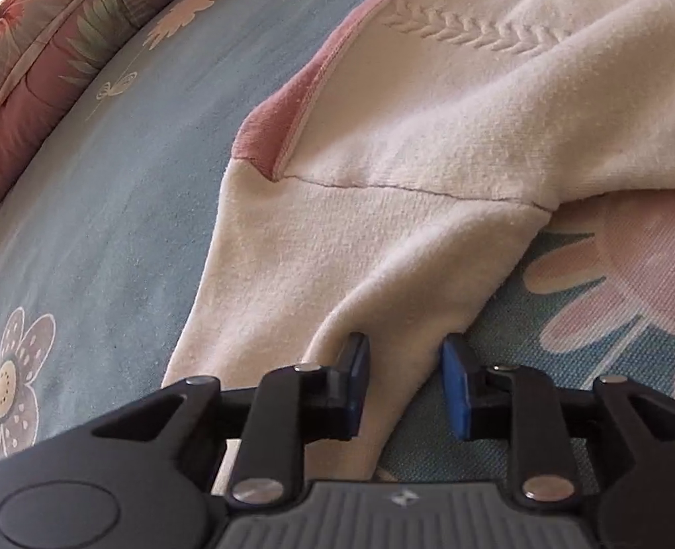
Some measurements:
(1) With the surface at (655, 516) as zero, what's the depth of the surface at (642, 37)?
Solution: ~0.087 meters
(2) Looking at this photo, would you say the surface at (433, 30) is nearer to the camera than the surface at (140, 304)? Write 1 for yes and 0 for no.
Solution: 1
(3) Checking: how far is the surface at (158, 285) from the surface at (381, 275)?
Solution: ~0.155 meters
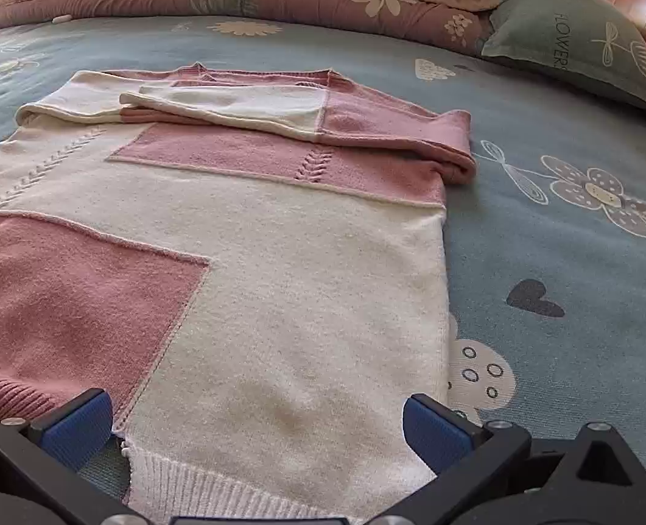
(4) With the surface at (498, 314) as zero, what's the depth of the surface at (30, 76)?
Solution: ~0.307 meters
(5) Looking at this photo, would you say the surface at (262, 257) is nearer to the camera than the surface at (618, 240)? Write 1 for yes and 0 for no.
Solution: 1
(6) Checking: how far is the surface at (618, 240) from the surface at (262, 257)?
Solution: ~0.327 meters
